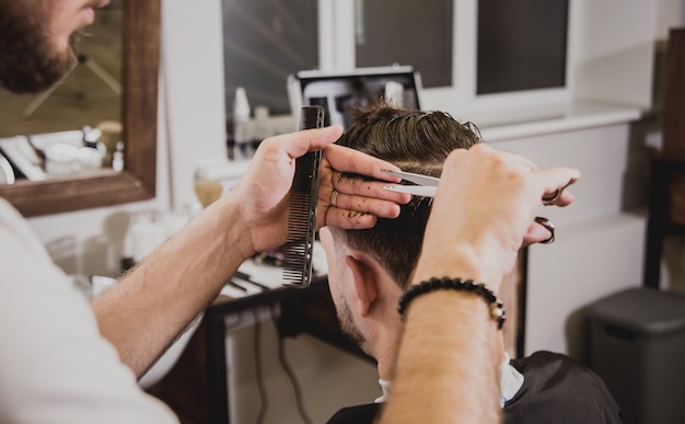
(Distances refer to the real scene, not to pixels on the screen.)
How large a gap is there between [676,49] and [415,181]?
2612 mm

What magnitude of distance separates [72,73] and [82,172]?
0.27 m

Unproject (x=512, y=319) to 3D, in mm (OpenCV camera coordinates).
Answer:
(585, 369, 2705)

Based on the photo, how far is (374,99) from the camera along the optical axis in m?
1.41

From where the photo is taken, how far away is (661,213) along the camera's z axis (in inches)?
136

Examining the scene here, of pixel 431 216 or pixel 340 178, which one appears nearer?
pixel 431 216

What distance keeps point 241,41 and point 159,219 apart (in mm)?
748

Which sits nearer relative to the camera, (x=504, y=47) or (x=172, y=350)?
(x=172, y=350)

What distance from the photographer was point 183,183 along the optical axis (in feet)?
7.83

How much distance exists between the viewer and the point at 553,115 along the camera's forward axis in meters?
3.46

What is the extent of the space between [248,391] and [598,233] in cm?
162

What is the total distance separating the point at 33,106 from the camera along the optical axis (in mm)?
2057

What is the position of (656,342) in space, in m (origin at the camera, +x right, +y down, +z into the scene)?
(1.16, 0.48, 2.91)

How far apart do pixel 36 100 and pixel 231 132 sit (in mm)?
733

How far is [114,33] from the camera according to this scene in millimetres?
2176

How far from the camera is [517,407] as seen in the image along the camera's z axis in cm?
137

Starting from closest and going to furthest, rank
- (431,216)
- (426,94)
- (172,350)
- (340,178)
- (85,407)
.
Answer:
(85,407), (431,216), (340,178), (172,350), (426,94)

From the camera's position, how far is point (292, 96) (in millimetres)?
2449

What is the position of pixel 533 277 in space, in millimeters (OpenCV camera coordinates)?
(736, 253, 3031)

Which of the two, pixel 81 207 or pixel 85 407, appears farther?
pixel 81 207

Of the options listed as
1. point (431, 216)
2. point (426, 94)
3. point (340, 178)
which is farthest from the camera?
point (426, 94)

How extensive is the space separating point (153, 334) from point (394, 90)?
63.2 inches

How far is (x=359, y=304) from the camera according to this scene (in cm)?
131
